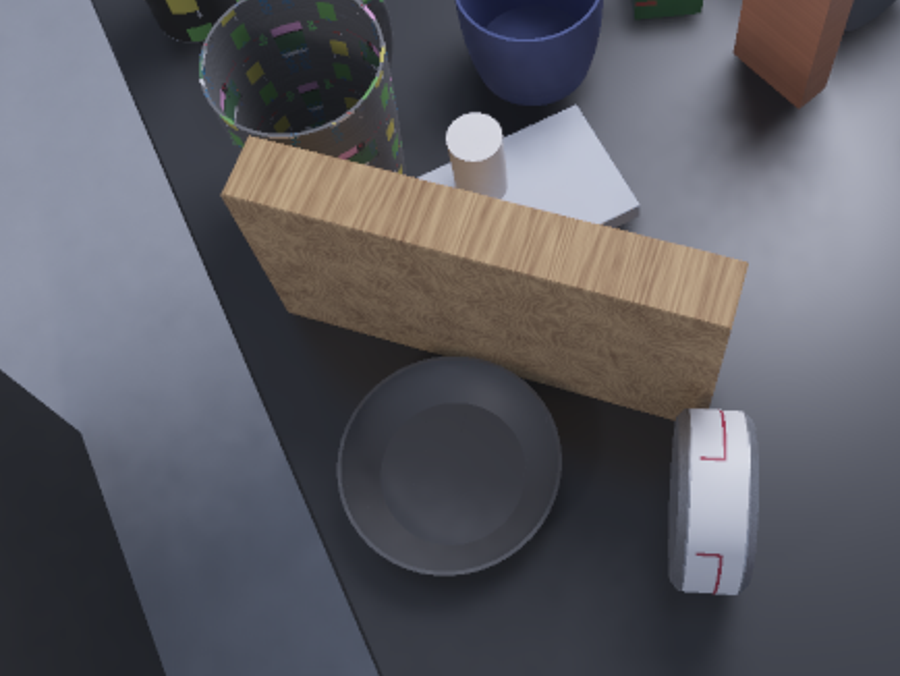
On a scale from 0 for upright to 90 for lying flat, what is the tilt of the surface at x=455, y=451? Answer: 90°
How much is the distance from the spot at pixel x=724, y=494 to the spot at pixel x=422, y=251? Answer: 17.0 cm
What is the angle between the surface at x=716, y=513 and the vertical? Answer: 68°
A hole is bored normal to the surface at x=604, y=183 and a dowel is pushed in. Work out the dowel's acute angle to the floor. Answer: 90°
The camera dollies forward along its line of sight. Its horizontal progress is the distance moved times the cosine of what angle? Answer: 67°
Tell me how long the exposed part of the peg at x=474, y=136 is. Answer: 5.0 cm
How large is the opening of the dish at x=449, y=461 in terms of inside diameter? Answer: 11.0 cm
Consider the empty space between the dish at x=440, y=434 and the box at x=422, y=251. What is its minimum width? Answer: 0.3 cm
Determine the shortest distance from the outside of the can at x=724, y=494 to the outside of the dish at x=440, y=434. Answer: 5.4 cm
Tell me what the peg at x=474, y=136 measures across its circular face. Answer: 3.0 cm
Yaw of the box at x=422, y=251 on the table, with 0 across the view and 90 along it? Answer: 19°
